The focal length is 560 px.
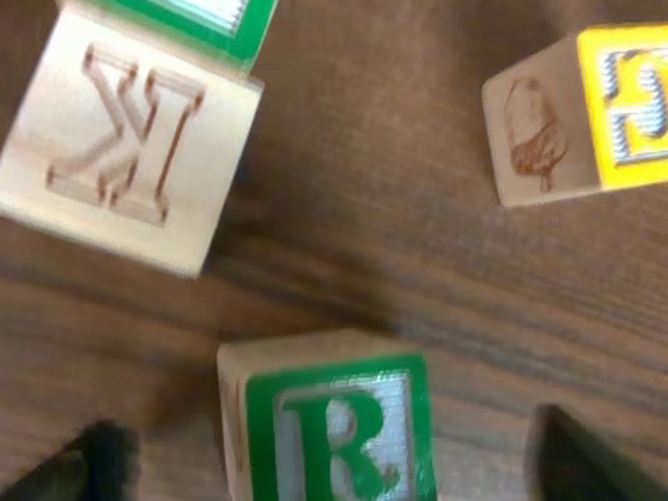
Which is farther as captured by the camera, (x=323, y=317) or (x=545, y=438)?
(x=323, y=317)

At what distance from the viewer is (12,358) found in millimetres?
100

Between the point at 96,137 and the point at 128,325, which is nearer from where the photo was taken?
the point at 96,137

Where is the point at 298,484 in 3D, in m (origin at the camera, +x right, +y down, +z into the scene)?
(-0.006, 0.036, 0.085)

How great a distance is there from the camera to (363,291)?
125 mm

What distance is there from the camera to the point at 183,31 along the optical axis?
0.280 ft

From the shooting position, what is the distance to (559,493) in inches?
3.20

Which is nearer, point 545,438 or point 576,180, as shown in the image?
point 545,438

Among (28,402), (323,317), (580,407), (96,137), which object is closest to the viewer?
(96,137)

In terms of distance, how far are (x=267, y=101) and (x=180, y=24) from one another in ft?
0.119

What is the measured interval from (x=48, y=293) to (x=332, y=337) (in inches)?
2.21

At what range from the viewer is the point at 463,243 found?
0.135 metres

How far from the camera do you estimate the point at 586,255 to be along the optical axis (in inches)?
5.77

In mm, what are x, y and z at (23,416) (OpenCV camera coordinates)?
(-58, 31, 100)

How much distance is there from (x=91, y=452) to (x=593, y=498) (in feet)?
0.226

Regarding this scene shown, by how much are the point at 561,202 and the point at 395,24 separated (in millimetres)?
61

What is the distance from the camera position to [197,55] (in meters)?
0.086

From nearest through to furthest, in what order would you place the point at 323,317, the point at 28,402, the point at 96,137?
the point at 96,137 → the point at 28,402 → the point at 323,317

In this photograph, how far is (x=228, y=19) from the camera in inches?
3.45

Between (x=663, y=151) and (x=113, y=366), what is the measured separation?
4.67 inches

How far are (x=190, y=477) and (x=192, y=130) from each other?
0.069 m

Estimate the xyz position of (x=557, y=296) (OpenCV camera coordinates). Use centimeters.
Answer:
(5.7, 1.2, 14.3)

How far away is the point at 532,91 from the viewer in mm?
121
